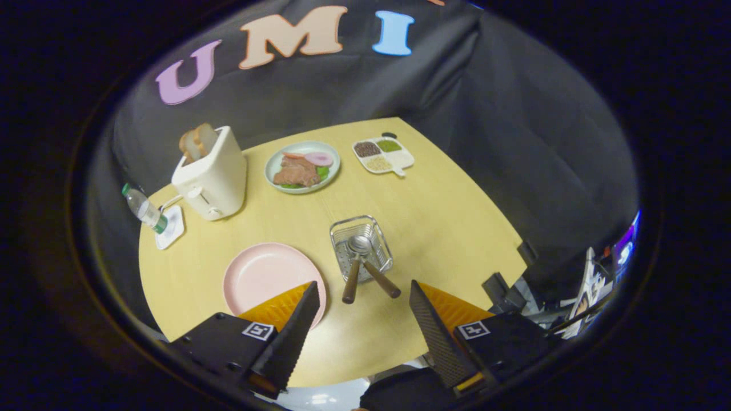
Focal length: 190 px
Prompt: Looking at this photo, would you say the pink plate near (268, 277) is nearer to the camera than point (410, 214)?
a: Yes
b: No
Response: a

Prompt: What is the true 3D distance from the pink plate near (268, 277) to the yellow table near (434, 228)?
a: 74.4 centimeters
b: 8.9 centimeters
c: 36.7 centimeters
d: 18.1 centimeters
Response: c

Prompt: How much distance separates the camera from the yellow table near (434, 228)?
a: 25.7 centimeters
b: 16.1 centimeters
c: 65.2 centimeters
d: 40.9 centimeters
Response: d

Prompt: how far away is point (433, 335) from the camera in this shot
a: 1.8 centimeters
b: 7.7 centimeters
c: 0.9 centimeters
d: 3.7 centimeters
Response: b

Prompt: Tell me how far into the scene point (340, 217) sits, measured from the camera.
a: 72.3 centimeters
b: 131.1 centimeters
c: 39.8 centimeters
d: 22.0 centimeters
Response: c

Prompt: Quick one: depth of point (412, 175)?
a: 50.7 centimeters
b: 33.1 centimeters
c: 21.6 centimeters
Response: a

